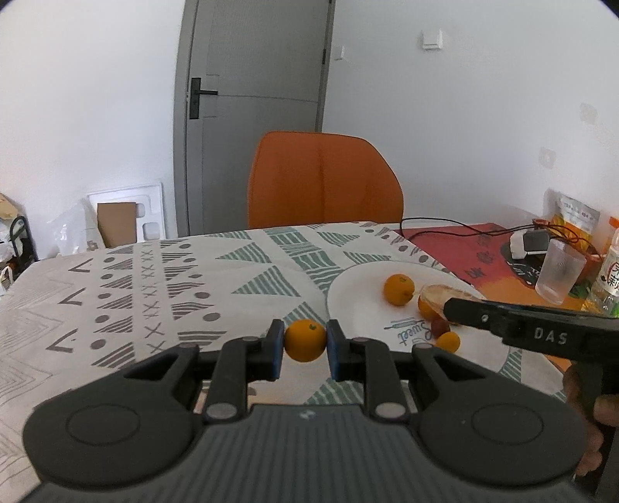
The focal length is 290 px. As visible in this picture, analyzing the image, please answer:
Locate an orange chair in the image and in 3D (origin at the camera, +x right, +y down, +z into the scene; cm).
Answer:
[324, 179], at (4.7, -22.8, 80.2)

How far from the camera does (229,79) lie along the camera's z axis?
51.41 inches

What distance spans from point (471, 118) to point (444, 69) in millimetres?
231

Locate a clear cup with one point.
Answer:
(560, 275)

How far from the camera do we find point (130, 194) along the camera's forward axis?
1.34m

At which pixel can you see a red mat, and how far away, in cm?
[464,247], 54.7 cm

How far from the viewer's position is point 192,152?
1.41m

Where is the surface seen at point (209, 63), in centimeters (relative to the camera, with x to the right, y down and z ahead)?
(-52.5, -104.6, 121.1)

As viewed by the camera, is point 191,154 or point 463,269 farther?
point 191,154

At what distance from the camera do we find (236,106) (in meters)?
1.40

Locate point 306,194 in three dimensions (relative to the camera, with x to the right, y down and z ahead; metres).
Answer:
(-0.004, -0.177, 0.765)

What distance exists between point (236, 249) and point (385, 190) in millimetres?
545

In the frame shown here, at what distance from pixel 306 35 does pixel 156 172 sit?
3.879 feet

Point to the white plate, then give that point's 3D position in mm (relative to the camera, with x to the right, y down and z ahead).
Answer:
(360, 306), at (57, 50, 309)

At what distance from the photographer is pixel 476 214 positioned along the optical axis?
0.84 m

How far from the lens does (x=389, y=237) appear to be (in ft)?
1.65

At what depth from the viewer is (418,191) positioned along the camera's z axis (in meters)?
1.08

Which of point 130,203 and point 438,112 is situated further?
point 130,203

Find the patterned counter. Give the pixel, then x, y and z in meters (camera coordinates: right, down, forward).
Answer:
(155, 294), at (-0.181, 0.041, 0.308)

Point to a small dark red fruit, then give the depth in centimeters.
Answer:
(438, 327), 28.1 centimeters

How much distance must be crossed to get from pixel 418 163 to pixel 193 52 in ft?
4.14

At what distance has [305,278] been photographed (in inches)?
14.75

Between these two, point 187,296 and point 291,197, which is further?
point 291,197
